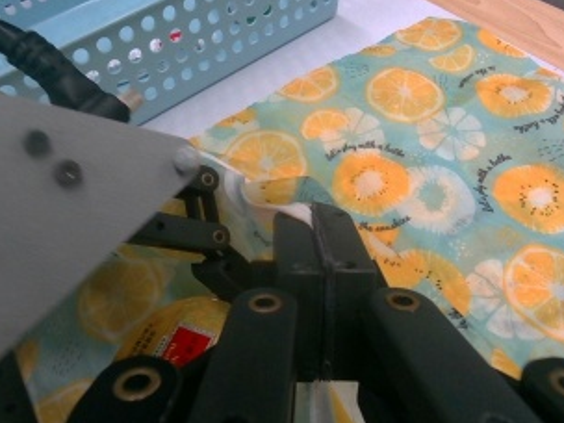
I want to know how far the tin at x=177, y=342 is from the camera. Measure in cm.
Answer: Approximately 16.9 centimetres
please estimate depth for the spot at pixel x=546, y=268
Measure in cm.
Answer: Approximately 20.9 centimetres
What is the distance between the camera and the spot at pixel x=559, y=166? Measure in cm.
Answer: Approximately 23.8 centimetres
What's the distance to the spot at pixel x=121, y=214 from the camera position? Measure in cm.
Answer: Approximately 9.5 centimetres
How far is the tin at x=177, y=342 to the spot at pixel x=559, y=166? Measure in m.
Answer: Approximately 0.233 metres
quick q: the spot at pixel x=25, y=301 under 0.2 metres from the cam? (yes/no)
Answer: Yes
